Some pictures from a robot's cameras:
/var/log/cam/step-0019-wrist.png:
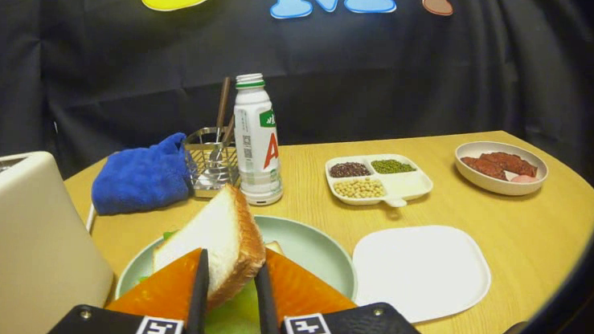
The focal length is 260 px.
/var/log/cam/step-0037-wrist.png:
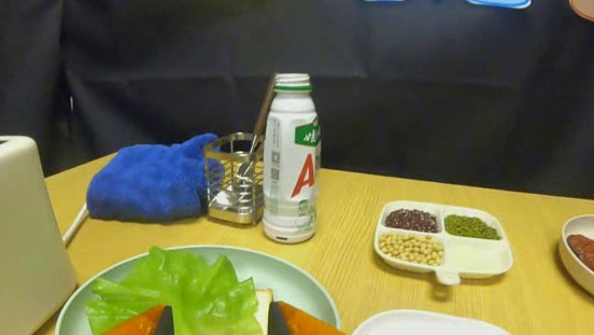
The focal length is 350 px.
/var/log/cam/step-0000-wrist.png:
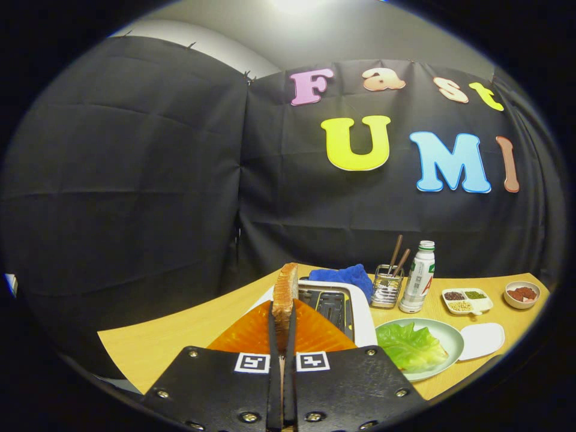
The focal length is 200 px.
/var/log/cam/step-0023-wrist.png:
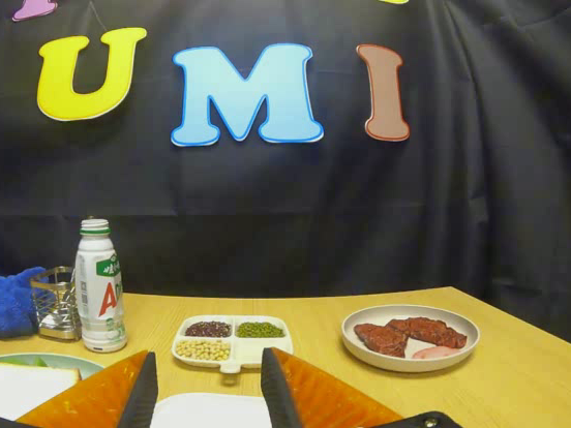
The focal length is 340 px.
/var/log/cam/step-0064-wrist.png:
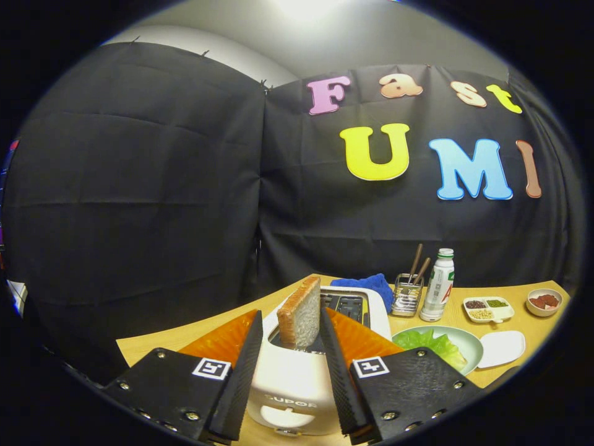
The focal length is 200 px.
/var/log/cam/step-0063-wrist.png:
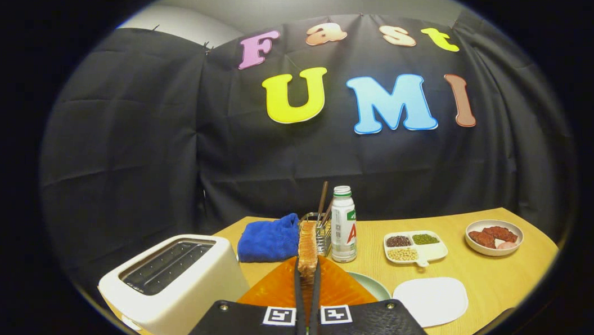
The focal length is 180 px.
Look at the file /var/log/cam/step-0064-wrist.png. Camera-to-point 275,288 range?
The depth is 42.0 inches.
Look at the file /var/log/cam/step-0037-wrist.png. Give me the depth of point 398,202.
Estimated at 18.2 inches.
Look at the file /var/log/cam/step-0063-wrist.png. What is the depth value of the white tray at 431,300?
Depth: 6.4 inches.
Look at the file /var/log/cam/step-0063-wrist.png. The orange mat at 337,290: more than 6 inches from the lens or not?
Nope.
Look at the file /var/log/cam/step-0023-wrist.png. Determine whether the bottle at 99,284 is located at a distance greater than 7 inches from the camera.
Yep.
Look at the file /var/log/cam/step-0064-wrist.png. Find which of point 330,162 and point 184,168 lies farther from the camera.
Point 330,162 is more distant.
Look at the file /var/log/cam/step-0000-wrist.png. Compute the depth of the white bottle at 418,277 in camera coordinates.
Looks like 13.9 inches.
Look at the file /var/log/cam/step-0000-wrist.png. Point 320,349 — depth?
The depth is 2.8 inches.
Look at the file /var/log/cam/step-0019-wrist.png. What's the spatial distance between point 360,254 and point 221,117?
Somewhere around 13.4 inches.
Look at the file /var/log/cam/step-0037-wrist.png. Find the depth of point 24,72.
Around 29.9 inches.
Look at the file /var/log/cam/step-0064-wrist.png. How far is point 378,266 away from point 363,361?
Best guess: 31.6 inches.
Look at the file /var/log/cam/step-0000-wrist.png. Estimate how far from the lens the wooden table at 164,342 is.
It's roughly 9.2 inches from the lens.
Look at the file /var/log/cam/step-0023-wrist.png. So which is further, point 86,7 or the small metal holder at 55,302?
I'd go with point 86,7.
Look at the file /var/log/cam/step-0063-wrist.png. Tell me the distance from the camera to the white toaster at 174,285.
The depth is 4.3 inches.
